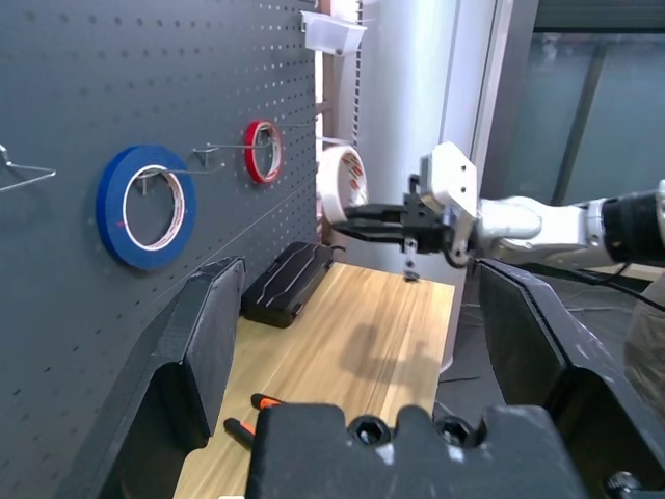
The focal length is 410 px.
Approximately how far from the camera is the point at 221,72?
47.2 cm

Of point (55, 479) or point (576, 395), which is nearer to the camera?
point (576, 395)

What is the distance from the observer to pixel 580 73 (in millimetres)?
1584

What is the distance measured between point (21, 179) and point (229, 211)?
26.8cm

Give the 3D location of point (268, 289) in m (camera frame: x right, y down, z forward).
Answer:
(-0.092, 0.060, 0.614)

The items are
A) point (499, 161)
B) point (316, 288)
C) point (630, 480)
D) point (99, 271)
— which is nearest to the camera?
point (630, 480)

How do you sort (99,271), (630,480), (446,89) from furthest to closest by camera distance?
(446,89) → (99,271) → (630,480)

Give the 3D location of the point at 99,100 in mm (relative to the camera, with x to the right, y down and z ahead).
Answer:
(-184, -119, 326)

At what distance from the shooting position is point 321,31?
63.4 cm

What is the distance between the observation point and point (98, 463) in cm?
6.1

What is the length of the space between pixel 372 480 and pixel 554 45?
1.931 metres

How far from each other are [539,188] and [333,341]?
5.326 ft

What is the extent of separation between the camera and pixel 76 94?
30.7cm

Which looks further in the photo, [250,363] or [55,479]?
[250,363]

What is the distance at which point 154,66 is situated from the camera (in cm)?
37.5

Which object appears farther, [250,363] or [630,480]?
[250,363]

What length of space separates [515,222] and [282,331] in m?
0.345

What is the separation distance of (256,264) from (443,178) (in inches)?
15.33

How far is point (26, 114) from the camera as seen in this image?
276 mm

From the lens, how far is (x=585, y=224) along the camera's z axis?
0.342 meters

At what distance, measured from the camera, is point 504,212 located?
0.366 metres

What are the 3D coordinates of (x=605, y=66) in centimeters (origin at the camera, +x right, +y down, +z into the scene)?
(105.4, -70.1, 154.8)
